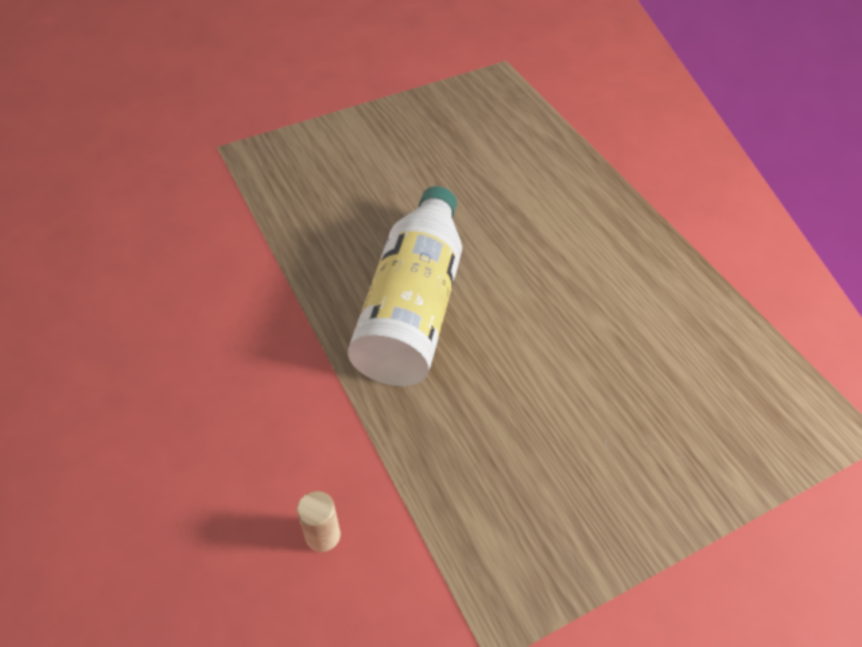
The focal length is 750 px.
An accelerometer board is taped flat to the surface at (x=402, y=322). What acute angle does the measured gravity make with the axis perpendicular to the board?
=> 14°
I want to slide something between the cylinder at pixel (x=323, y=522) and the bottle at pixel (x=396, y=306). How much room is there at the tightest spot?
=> 0.108 m
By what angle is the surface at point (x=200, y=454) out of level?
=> 0°
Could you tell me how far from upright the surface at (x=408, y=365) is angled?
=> 0°
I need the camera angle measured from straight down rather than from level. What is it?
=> 38°
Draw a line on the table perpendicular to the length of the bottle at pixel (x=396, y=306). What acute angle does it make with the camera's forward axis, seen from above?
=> 77°
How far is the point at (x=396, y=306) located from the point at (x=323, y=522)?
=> 0.153 m
